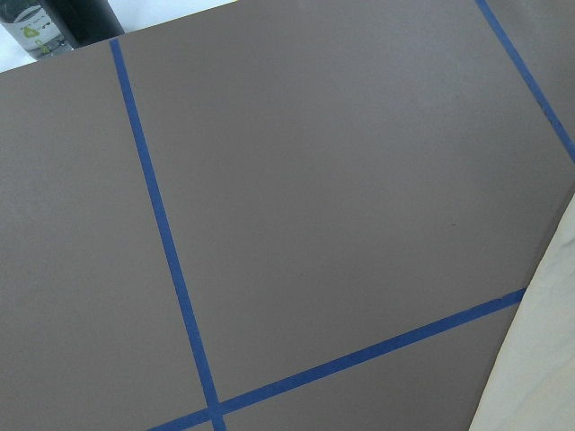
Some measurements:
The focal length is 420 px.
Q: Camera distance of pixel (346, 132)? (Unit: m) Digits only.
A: 0.423
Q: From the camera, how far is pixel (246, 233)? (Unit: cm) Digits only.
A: 39.5
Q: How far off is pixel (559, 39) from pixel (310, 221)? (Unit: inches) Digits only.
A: 13.4
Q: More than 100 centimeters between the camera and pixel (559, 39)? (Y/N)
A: N
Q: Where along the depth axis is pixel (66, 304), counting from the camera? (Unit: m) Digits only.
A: 0.379
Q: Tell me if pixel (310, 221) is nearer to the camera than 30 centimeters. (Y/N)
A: N
